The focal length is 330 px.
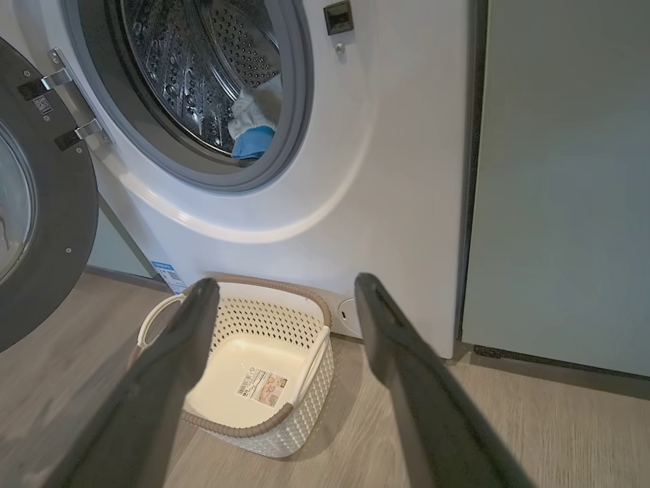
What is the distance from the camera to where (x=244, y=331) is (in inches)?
24.51

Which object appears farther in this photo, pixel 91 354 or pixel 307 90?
pixel 91 354

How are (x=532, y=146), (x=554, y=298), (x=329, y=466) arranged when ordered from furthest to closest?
1. (x=329, y=466)
2. (x=554, y=298)
3. (x=532, y=146)

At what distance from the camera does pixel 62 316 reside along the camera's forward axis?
32.76 inches

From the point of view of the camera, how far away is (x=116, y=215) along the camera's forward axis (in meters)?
0.587

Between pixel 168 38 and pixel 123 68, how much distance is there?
174mm

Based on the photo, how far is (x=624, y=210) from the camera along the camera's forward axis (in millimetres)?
274

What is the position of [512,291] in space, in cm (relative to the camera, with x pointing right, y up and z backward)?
(19.8, -5.0, -37.0)

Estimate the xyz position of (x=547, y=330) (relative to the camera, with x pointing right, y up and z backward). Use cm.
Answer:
(24.8, -9.7, -39.2)

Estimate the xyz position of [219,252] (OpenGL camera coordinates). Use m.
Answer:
(-0.178, -0.015, -0.538)

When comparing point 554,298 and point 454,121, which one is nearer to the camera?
point 454,121

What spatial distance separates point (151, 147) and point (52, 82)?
0.477 feet

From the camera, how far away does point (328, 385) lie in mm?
500

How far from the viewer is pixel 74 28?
1.139ft

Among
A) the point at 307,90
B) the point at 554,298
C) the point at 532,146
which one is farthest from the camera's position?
the point at 554,298

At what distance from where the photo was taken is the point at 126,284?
0.881m

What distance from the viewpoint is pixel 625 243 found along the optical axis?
0.957 feet

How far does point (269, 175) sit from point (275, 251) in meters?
0.120

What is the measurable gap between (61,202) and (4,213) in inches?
2.59

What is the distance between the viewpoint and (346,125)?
0.321 m

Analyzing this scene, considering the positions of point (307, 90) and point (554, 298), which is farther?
point (554, 298)

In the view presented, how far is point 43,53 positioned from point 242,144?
11.17 inches

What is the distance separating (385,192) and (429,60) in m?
0.125
